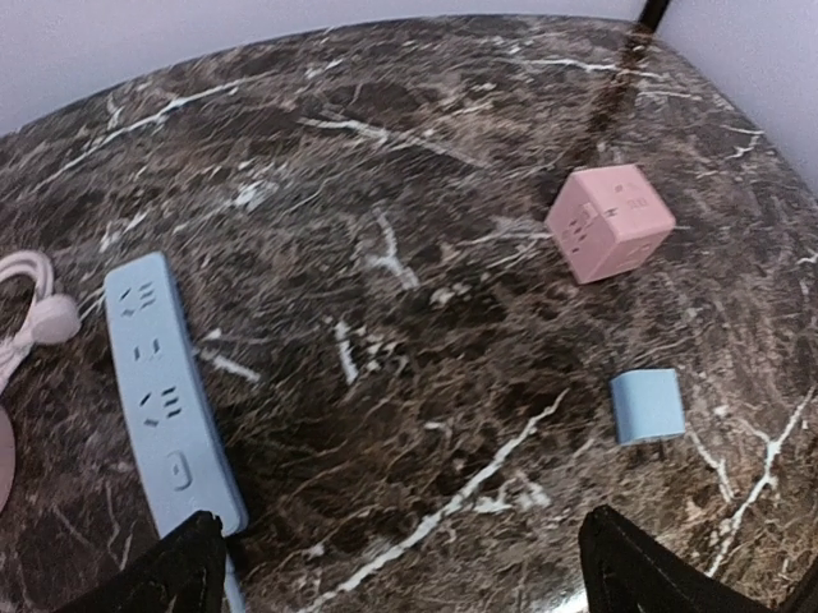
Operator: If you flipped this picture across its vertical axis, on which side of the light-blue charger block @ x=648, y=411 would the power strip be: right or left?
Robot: Right.
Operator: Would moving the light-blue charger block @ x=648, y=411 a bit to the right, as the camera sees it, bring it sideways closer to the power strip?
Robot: No.
